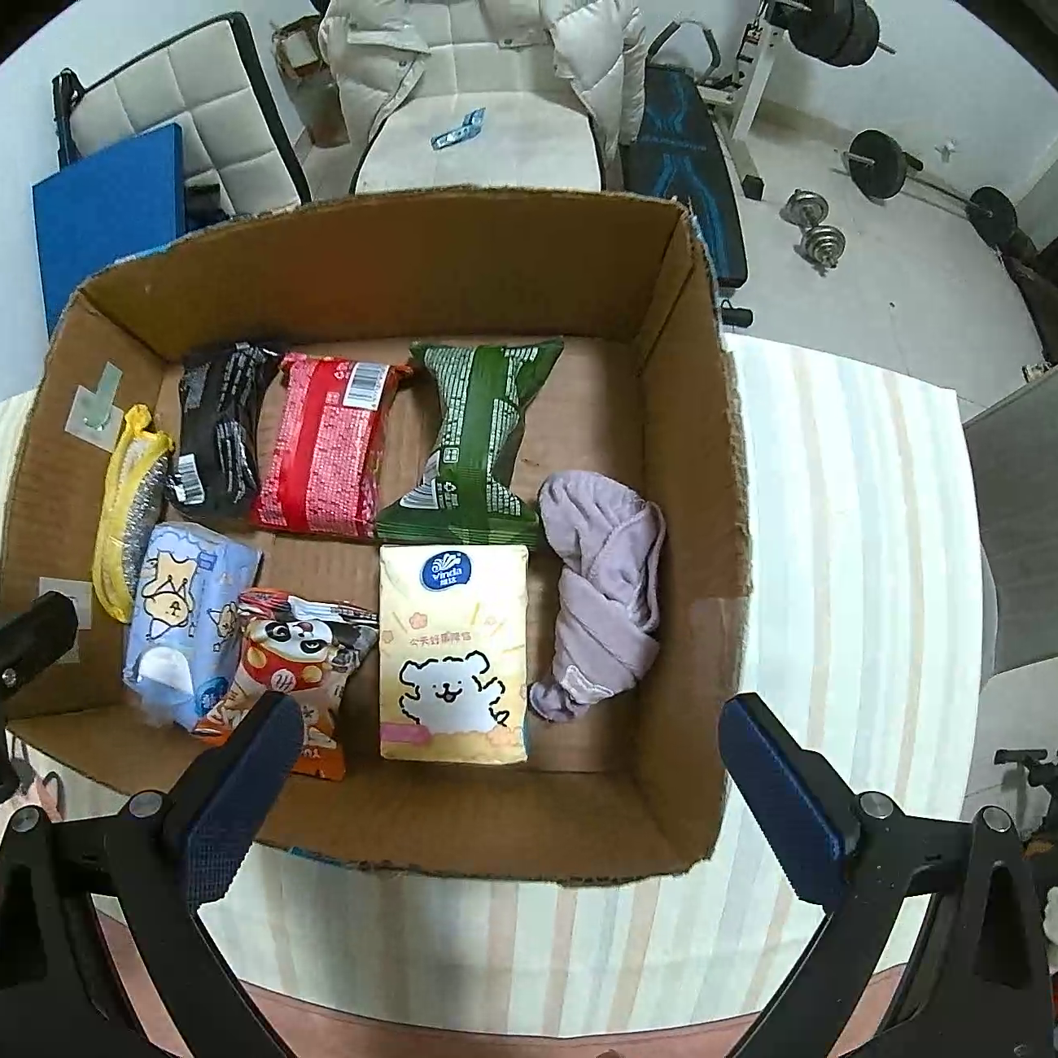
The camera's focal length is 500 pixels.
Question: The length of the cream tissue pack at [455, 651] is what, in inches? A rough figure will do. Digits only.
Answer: 3

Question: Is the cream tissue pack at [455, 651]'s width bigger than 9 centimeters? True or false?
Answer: False.

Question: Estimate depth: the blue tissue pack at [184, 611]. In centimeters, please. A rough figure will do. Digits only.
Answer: 21

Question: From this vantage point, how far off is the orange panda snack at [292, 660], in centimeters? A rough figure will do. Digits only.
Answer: 21

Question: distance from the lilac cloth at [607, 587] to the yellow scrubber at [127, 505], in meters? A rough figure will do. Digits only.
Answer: 0.25

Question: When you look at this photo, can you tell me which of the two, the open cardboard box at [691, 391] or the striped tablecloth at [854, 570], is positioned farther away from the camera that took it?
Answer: striped tablecloth

